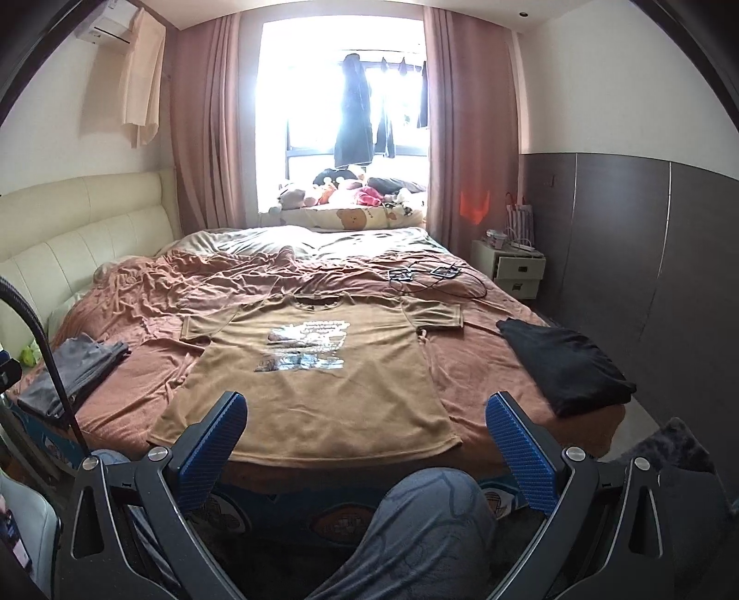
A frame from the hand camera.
**Which of the point at (554, 359) and the bed at (139, 319) is at the greater distance from the camera?
A) the point at (554, 359)
B) the bed at (139, 319)**
B

**Need depth of the point at (458, 395) from the camera.
A) 24.1 centimetres
B) 48.2 centimetres**
B

**Work out how far the point at (560, 389) is from the camera's viewpoint.
A) 29.9 centimetres
B) 43.9 centimetres
C) 94.7 centimetres
D) 64.5 centimetres**
B

**Which is at a greater distance from the camera, the point at (482, 241) or the point at (289, 320)?
A) the point at (289, 320)
B) the point at (482, 241)**
B

**Next: the point at (167, 168) or the point at (280, 286), which is closer to the camera?
A) the point at (280, 286)
B) the point at (167, 168)**
A

